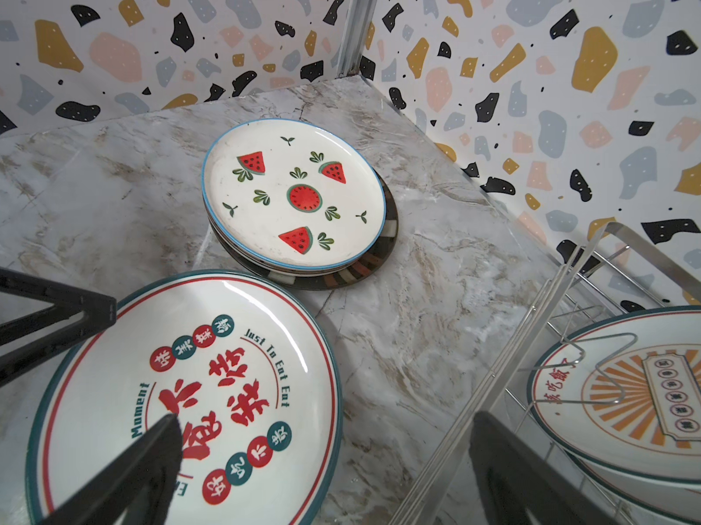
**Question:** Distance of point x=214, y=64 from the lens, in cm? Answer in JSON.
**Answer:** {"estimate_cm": 45.9}

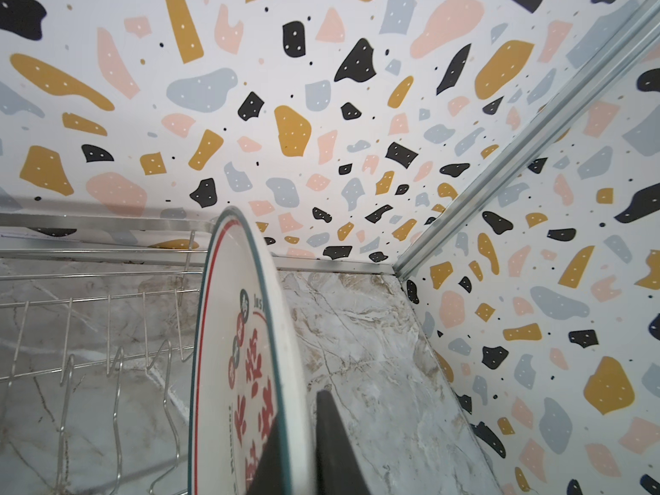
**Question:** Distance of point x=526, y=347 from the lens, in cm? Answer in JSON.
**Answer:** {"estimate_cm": 44.5}

